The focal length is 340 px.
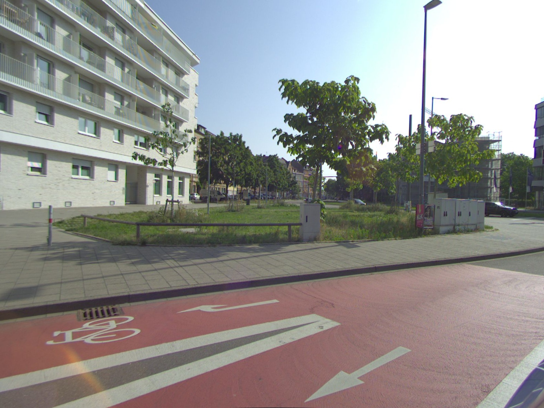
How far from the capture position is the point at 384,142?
12.0 meters

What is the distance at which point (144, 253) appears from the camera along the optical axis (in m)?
7.68

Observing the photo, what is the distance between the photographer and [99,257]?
23.1ft

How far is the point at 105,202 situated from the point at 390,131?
24.1m

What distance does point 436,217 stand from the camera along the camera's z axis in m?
13.7

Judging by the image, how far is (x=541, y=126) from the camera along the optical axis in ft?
211

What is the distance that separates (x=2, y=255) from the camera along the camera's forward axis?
7.00m

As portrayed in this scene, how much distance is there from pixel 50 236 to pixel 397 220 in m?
13.5

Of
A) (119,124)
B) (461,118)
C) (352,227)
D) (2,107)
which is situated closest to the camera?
(352,227)

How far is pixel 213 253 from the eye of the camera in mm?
7883

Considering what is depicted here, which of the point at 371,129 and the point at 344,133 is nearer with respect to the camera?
the point at 344,133

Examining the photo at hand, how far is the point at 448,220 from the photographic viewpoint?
540 inches

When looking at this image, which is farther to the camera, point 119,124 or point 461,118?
point 119,124

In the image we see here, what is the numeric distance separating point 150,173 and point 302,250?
2945 cm

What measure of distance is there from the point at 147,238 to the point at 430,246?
26.7 feet

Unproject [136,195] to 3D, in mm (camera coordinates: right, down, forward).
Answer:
(-13559, -858, 33971)

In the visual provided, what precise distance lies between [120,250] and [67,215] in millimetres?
12684

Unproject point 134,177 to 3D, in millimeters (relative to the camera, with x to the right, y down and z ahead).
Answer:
(-13857, -2545, 34137)

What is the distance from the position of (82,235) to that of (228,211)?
1545 cm

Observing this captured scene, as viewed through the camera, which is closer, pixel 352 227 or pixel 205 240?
pixel 205 240

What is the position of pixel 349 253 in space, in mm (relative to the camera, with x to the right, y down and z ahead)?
(1940, 1194, 8468)

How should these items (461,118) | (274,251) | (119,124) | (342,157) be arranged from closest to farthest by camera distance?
(274,251) → (342,157) → (461,118) → (119,124)

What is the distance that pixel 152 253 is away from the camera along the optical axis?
765 cm
